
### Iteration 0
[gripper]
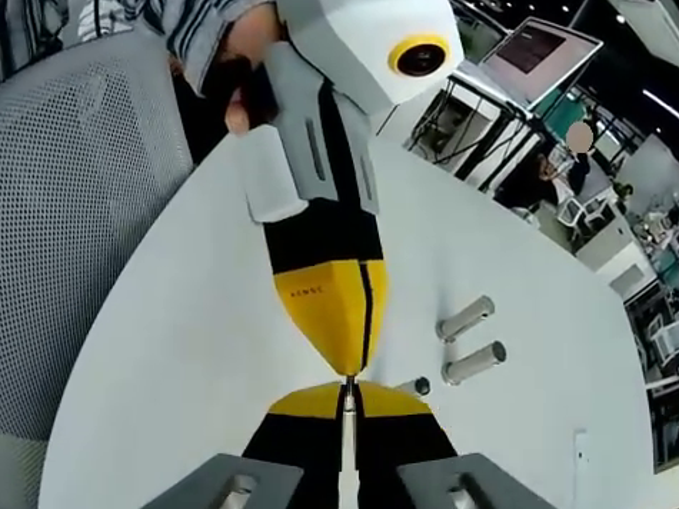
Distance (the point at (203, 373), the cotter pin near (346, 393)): 12.8 cm.

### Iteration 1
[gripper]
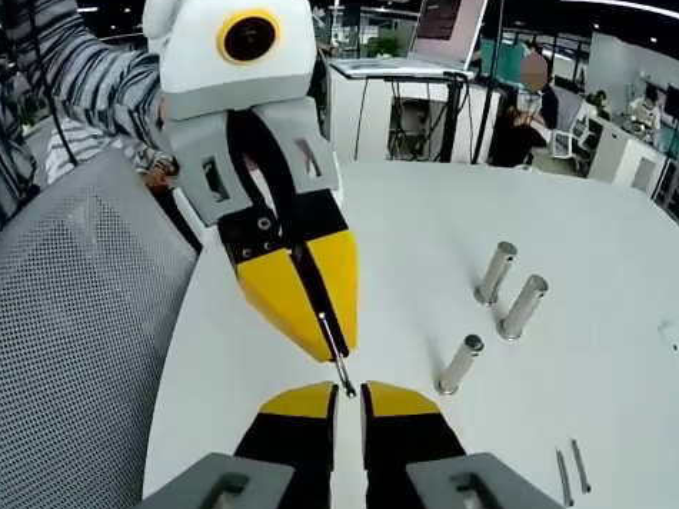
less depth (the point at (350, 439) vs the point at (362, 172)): The point at (350, 439).
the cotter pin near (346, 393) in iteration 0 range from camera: 10.6 cm.

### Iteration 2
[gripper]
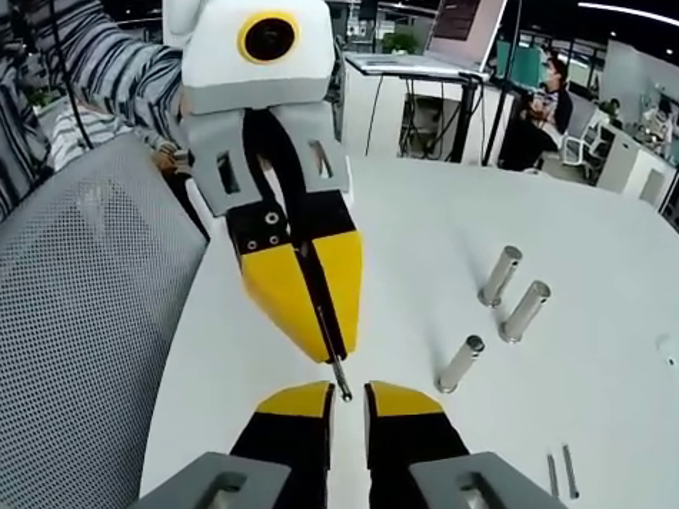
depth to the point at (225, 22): 9.1 cm.
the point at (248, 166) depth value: 12.6 cm.
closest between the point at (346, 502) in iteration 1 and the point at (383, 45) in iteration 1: The point at (346, 502) in iteration 1.

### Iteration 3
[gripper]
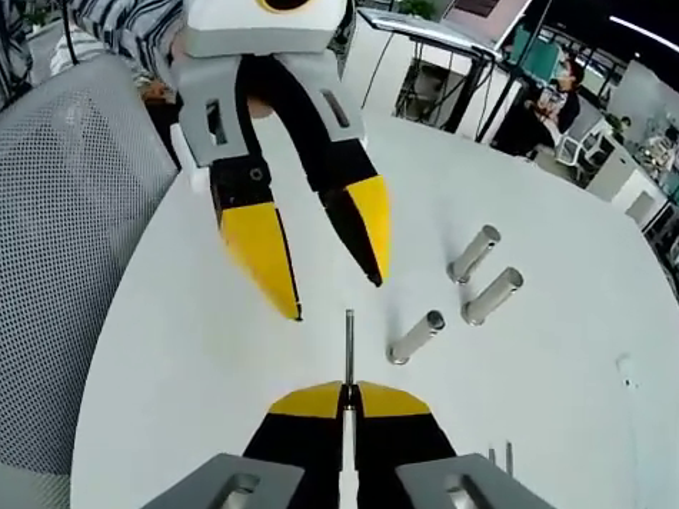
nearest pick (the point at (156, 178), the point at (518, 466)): The point at (518, 466).
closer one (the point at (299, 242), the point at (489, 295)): The point at (489, 295).

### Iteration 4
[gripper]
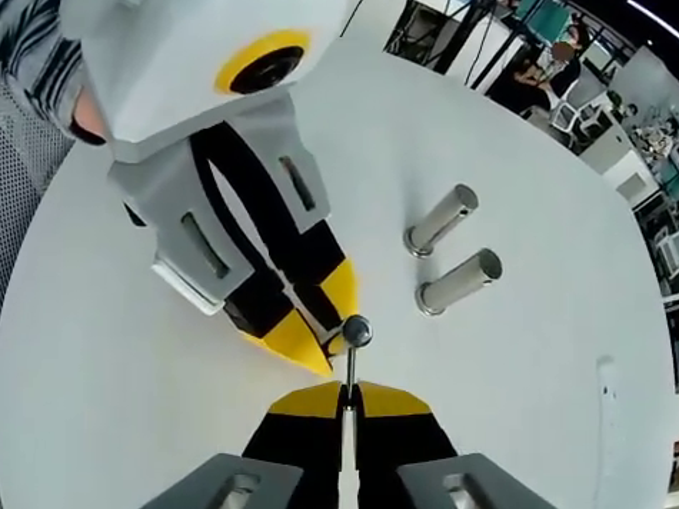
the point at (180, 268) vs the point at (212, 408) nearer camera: The point at (180, 268).
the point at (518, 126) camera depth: 43.0 cm.
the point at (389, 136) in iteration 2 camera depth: 200.2 cm.
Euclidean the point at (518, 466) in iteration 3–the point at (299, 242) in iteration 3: 27.9 cm.
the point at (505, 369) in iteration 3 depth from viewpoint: 22.9 cm.
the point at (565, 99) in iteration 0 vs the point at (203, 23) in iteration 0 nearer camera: The point at (203, 23) in iteration 0.
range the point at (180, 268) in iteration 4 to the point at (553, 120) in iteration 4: 258.6 cm.
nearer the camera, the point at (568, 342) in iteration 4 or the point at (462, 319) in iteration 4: The point at (462, 319) in iteration 4.
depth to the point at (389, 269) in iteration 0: 31.4 cm.
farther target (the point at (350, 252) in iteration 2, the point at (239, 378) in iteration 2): The point at (239, 378) in iteration 2.
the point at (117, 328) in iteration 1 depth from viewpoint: 20.2 cm.
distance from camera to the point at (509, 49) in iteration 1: 122.6 cm.
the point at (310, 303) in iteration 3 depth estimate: 23.1 cm.
